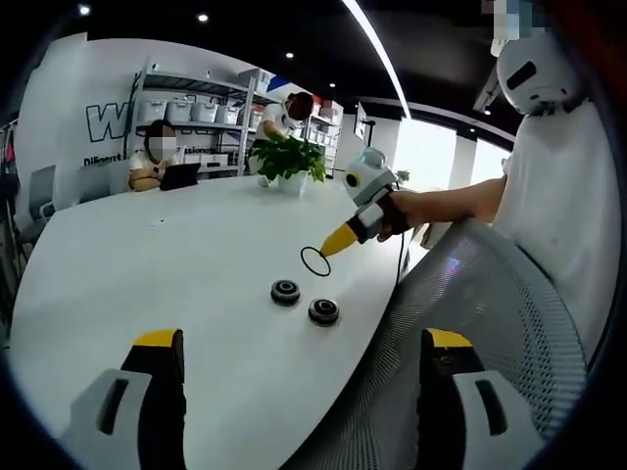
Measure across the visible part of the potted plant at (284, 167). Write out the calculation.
True span: about 31.0 cm
Edges: (258, 171), (321, 162)
Apparent span = sqrt((321 - 258)^2 + (171 - 162)^2) = 64 px
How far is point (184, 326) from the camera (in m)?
0.21
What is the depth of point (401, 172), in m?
4.21
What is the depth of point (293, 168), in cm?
91.0
